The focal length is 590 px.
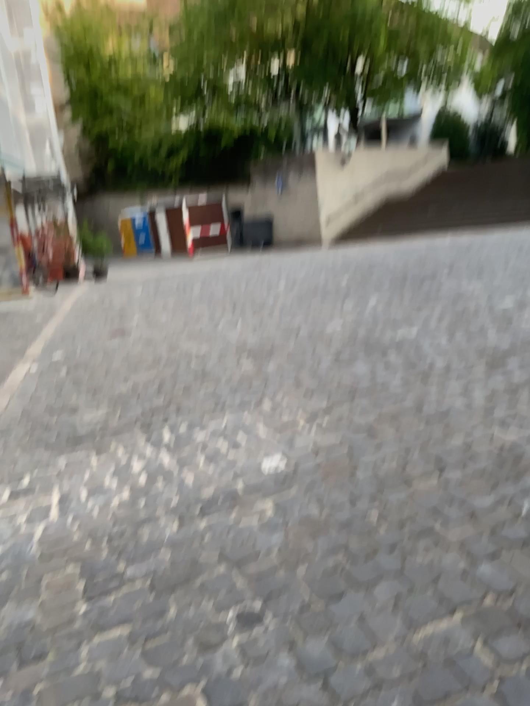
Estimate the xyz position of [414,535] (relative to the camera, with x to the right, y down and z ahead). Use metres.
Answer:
(0.58, 0.73, 2.34)

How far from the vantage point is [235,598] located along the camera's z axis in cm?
216

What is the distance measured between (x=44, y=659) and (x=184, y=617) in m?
0.48

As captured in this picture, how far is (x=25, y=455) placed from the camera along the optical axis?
3.86m

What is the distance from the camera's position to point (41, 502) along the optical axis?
10.3 feet

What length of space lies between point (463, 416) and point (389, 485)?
91cm

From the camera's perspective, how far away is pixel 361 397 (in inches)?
160

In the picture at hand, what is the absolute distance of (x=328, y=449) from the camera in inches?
126

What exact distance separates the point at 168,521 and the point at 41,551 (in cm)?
57

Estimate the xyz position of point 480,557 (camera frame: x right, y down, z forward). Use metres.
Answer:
(0.78, 0.75, 2.16)

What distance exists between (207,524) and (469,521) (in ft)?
3.68

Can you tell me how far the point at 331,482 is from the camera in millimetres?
2844

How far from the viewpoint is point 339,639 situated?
1883 mm

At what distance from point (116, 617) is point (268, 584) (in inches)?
22.2

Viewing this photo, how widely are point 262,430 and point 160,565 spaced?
4.45 ft

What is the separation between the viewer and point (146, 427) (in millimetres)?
4094

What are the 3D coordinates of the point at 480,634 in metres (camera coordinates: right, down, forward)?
(0.66, 0.87, 1.82)

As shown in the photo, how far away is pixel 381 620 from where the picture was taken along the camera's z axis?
1933 mm
